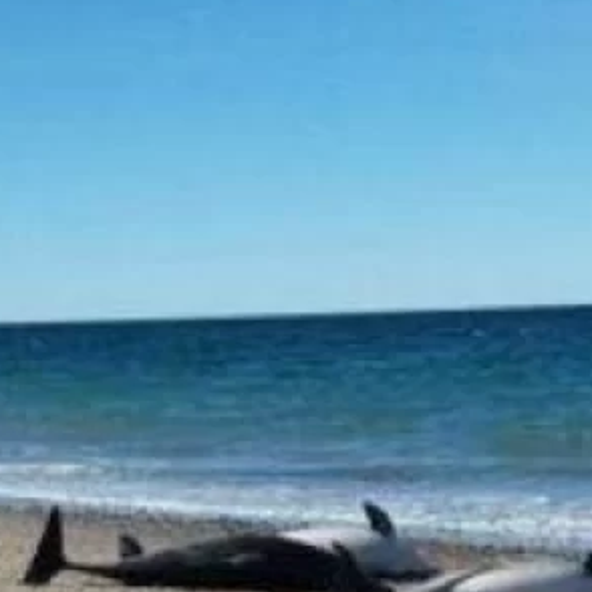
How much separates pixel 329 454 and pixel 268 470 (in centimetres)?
304

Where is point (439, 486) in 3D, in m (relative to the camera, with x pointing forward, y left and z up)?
(28.88, -1.77, -2.34)

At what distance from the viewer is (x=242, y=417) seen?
151 ft

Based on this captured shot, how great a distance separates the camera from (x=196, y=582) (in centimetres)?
1832

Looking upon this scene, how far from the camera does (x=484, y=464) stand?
32761 mm

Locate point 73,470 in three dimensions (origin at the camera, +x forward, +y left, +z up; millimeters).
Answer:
(33016, 3151, -2469)

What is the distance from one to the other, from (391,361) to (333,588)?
198 ft

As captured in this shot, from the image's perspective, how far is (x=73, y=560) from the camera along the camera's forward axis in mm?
20112

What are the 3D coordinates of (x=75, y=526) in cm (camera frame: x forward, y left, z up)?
(2380, 225, -236)

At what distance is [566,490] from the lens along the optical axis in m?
27.8

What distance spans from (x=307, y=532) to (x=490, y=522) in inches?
193

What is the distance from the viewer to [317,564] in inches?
715

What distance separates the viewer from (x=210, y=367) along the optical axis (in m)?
77.9

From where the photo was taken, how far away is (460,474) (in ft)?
102

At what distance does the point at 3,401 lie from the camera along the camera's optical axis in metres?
56.5
